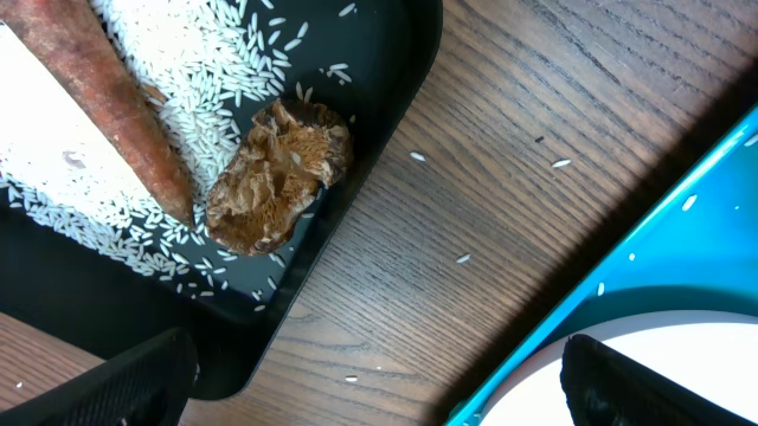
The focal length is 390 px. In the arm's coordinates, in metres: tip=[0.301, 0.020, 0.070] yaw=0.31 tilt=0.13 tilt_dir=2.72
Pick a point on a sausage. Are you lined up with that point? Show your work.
Sausage: at (56, 27)
Where the gripper would land: (395, 226)
Error right in the image ≈ -0.113 m
Error up in the image ≈ 0.077 m
Image right, in the arm's axes = (cos(yaw), sin(yaw)) = (cos(0.31), sin(0.31)) = (0.952, 0.305)
Image up, in the arm's axes = (-sin(yaw), cos(yaw)) = (-0.305, 0.952)
Move = error right × image right + error up × image up = -0.113 × (0.952, 0.305) + 0.077 × (-0.305, 0.952) = (-0.131, 0.039) m
Target = tip + move = (0.301, 0.020) + (-0.131, 0.039) = (0.170, 0.059) m
Distance to move = √((-0.131)² + 0.039²) = 0.137 m
Lined up (within 0.02 m)? 0.137 ≥ 0.02, so no
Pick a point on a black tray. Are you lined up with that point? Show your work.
Black tray: at (75, 294)
Where the gripper would land: (395, 226)
Error right in the image ≈ -0.143 m
Error up in the image ≈ -0.032 m
Image right, in the arm's axes = (cos(yaw), sin(yaw)) = (cos(0.31), sin(0.31)) = (0.952, 0.305)
Image up, in the arm's axes = (-sin(yaw), cos(yaw)) = (-0.305, 0.952)
Move = error right × image right + error up × image up = -0.143 × (0.952, 0.305) + (-0.032) × (-0.305, 0.952) = (-0.126, -0.074) m
Target = tip + move = (0.301, 0.020) + (-0.126, -0.074) = (0.175, -0.054) m
Distance to move = √((-0.126)² + (-0.074)²) = 0.146 m
Lined up (within 0.02 m)? 0.146 ≥ 0.02, so no
